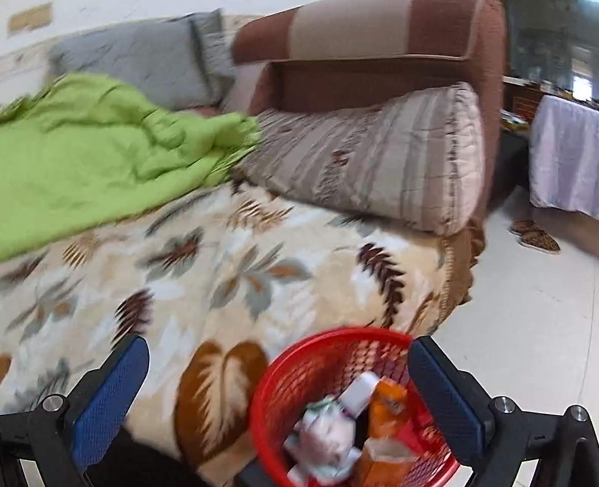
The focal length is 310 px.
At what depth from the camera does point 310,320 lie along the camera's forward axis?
36.5 cm

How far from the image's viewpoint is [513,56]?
198.6 cm

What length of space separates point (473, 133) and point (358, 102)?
0.374 m

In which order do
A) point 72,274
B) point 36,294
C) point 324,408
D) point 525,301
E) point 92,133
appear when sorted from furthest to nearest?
1. point 525,301
2. point 92,133
3. point 72,274
4. point 36,294
5. point 324,408

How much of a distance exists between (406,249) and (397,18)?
517 millimetres

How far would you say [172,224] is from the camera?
0.603 meters

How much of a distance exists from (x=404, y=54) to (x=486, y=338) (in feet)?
2.726

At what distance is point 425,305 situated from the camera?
1.620 ft

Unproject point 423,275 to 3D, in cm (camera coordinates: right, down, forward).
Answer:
(19.7, 5.0, 46.2)

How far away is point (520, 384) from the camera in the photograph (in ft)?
2.116

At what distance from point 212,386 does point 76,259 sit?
1.345 feet

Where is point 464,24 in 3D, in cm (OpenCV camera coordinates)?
(33.8, -43.3, 43.6)

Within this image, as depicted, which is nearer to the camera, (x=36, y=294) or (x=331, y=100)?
(x=36, y=294)

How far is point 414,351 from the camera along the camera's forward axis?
0.338ft

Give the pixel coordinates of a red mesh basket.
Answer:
(274, 409)

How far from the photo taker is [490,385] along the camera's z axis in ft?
2.176

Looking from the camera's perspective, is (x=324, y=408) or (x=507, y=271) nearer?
(x=324, y=408)

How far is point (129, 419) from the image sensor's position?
234 mm
